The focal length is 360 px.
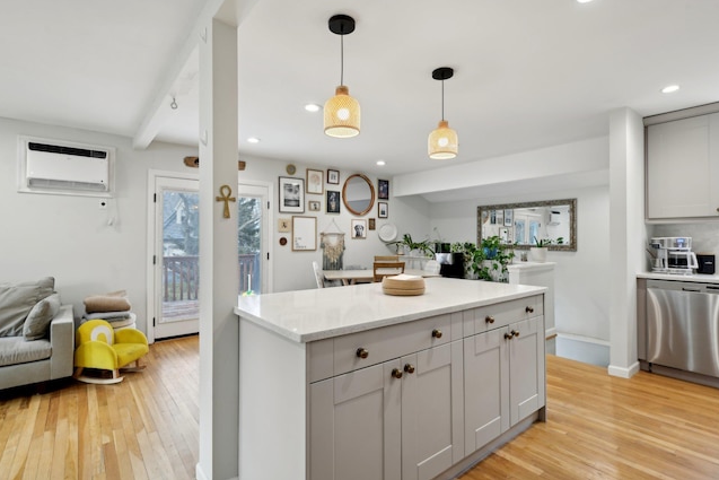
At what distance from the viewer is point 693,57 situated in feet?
7.61

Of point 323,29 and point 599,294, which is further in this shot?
point 599,294

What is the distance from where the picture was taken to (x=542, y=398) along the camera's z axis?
7.83 ft

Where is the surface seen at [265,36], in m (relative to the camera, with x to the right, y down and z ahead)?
(-0.54, -1.17, 2.09)

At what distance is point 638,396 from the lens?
2.82 meters

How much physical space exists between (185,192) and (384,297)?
3.50 m

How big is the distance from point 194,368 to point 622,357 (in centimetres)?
391

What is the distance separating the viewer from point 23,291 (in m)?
3.09

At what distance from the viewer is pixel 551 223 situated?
5461 millimetres

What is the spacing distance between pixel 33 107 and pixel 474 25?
3755 mm

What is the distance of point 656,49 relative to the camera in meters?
2.23

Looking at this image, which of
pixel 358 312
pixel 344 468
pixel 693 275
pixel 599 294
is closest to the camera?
pixel 344 468

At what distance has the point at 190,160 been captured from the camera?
452 cm

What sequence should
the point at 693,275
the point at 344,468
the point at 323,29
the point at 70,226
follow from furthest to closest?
the point at 70,226
the point at 693,275
the point at 323,29
the point at 344,468

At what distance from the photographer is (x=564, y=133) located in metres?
3.93

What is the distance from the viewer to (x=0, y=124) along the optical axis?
3.48 meters

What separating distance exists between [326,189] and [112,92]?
125 inches

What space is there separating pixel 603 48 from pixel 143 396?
158 inches

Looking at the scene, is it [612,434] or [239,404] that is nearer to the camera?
[239,404]

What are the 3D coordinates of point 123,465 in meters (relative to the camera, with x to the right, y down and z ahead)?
(-1.28, 1.22, 1.97)

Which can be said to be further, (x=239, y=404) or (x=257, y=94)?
(x=257, y=94)

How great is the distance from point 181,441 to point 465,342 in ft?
5.94

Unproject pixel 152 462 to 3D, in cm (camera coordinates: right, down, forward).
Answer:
(-114, 123, 200)
